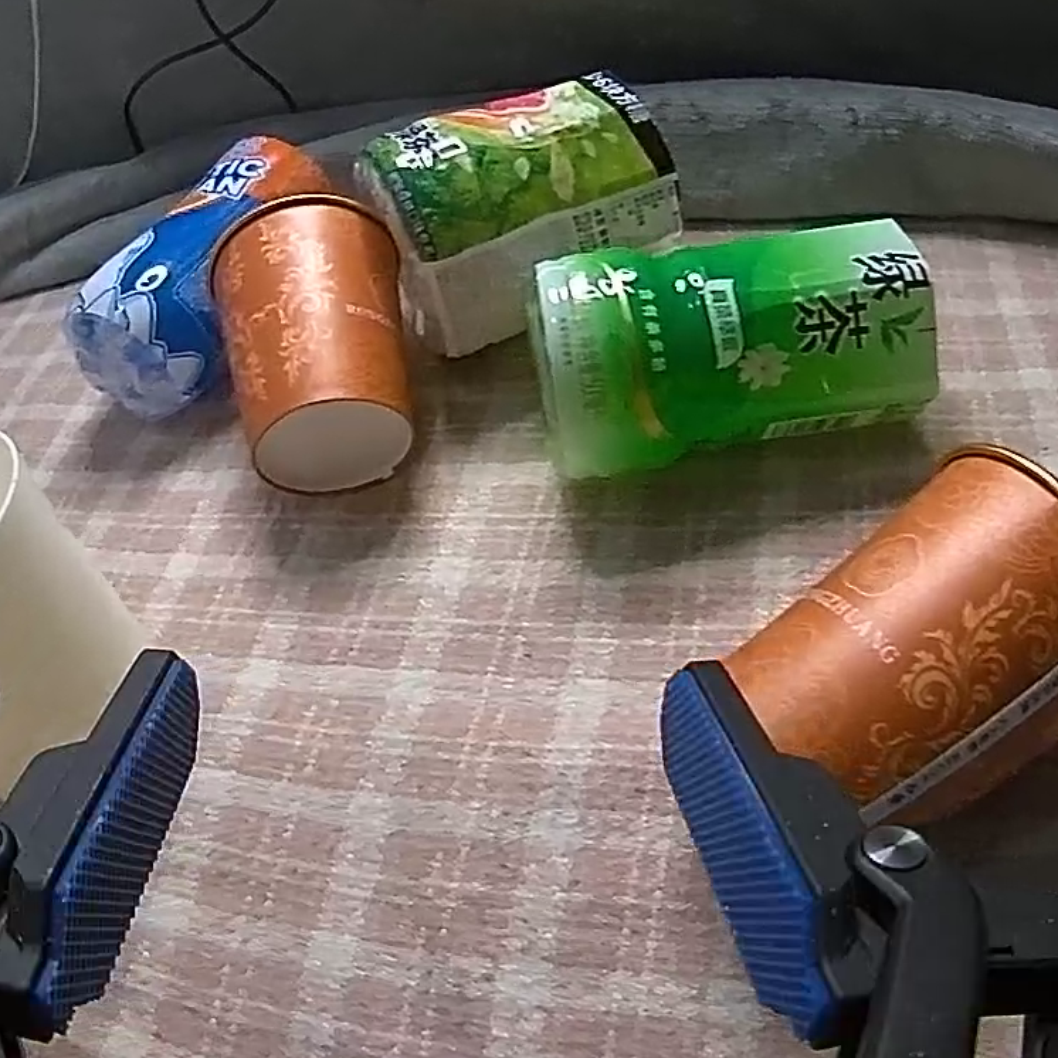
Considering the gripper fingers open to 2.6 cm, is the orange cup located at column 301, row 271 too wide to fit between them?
yes
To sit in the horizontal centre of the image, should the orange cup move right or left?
right
